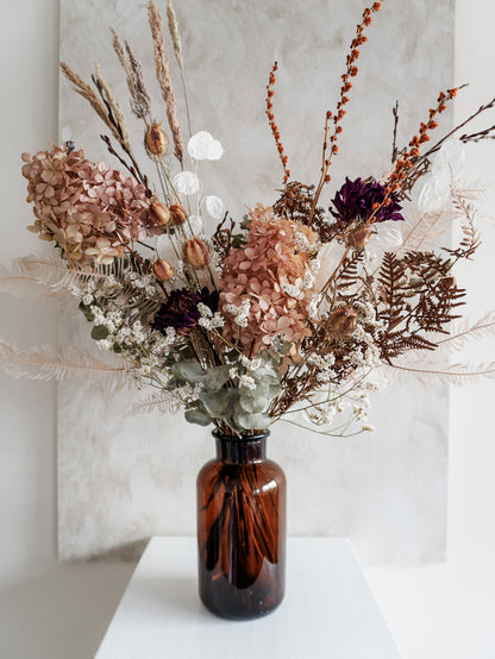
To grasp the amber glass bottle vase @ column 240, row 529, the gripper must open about 10.3 cm.
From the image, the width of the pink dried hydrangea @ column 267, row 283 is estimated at 9.3 cm.
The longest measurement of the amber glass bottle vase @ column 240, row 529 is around 21.4 cm.
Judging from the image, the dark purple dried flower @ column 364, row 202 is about 7.4 cm long.
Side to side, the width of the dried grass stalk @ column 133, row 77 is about 1.8 cm.
